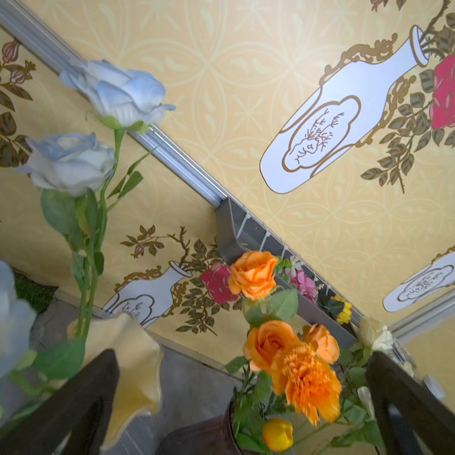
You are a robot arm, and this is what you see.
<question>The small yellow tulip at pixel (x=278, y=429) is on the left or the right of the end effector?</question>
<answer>Easy: right.</answer>
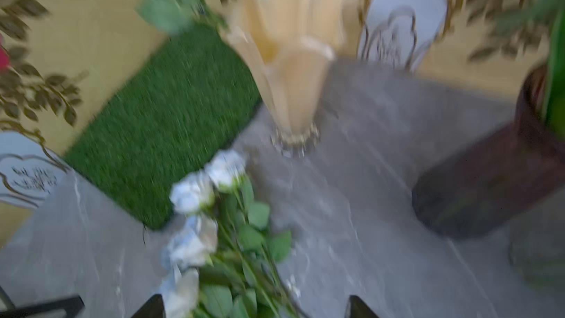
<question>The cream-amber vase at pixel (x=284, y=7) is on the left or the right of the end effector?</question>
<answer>Easy: right.</answer>
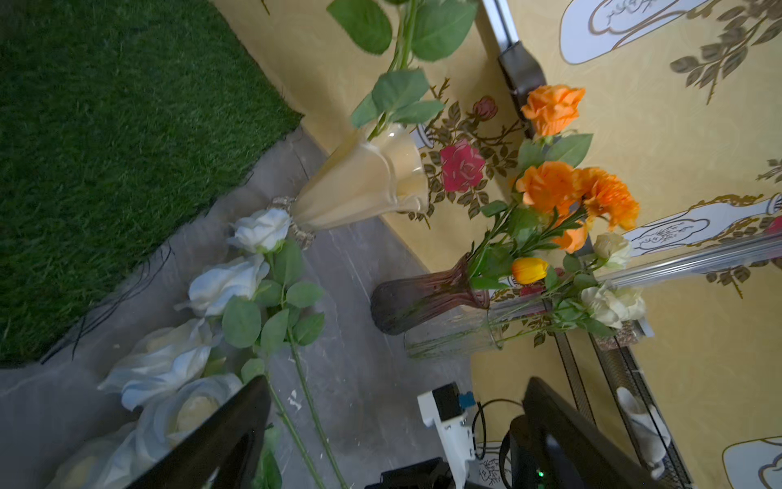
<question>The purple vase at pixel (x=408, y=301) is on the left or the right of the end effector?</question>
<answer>Easy: right.</answer>
